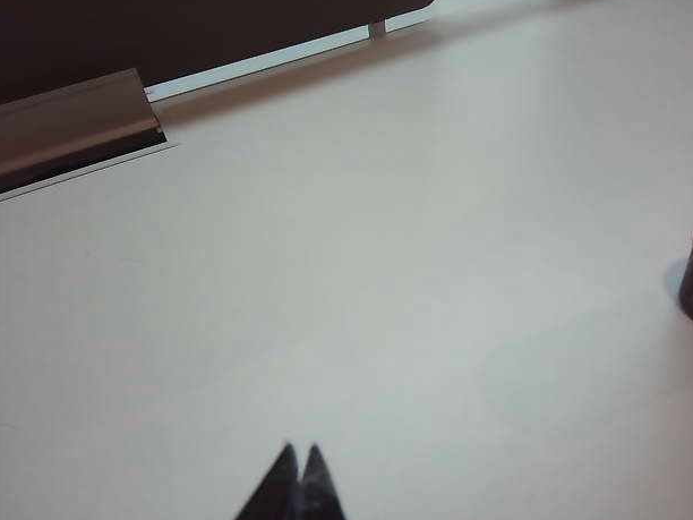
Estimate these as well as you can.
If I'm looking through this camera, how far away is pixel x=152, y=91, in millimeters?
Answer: about 648 mm
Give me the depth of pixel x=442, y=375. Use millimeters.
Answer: about 249 mm
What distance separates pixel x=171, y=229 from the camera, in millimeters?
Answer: about 397 mm
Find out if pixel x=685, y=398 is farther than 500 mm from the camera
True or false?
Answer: false
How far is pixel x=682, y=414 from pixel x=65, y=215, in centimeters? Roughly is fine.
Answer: about 46 cm
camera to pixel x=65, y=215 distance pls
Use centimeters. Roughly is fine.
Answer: about 44 cm
